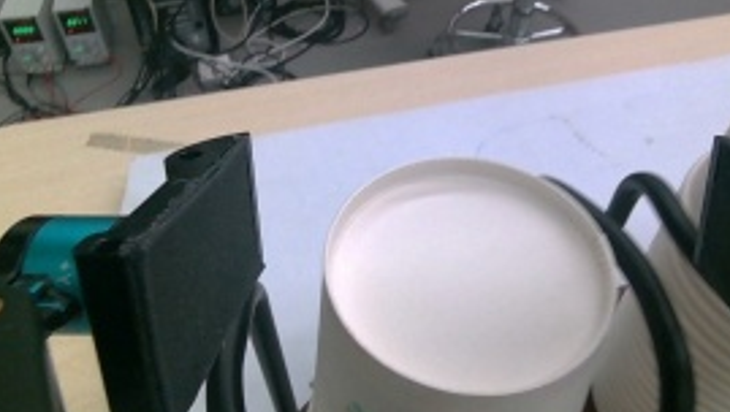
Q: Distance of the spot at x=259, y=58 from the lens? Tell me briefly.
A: The depth of the spot at x=259, y=58 is 1.444 m.
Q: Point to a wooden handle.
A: I don't see the wooden handle anywhere in the frame.
